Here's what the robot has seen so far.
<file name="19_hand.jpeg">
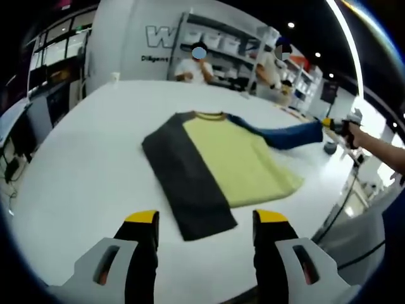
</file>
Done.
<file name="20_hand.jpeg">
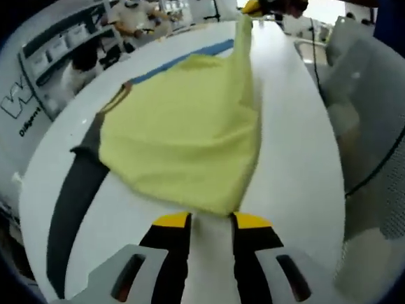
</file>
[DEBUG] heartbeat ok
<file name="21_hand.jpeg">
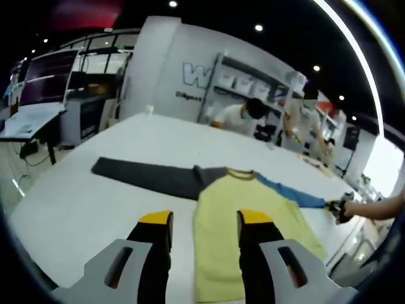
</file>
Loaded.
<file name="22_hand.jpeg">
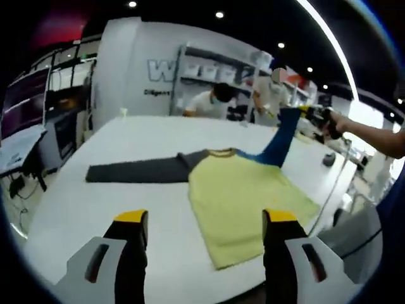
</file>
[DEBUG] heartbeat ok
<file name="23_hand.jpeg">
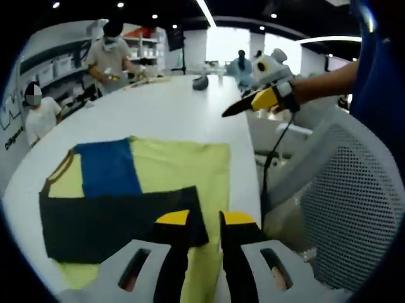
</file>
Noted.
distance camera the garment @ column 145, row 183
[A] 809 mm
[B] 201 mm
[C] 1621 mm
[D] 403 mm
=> B
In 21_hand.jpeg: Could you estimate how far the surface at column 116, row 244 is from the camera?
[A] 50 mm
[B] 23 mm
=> A
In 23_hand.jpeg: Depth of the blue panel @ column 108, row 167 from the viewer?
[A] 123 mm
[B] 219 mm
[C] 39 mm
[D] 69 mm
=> B
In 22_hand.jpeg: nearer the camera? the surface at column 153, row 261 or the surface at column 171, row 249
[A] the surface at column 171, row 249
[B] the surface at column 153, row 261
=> B
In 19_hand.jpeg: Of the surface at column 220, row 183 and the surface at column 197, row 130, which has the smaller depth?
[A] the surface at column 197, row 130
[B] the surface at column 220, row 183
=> B
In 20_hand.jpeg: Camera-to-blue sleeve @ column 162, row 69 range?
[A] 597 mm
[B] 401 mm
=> B
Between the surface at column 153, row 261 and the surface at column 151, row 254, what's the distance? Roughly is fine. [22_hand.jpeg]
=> 15 mm
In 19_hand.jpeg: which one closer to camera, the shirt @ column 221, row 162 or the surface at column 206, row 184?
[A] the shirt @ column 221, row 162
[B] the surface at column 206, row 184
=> B
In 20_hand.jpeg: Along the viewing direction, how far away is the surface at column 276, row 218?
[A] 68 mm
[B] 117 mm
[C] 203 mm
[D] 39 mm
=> B
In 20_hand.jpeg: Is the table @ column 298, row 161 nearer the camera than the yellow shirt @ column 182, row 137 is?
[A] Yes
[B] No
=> A
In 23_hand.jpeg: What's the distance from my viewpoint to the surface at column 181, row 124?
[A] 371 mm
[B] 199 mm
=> A
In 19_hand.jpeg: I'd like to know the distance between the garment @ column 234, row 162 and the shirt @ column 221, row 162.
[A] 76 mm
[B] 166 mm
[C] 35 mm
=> C
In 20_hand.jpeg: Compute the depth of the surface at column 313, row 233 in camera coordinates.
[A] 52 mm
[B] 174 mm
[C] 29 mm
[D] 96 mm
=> D
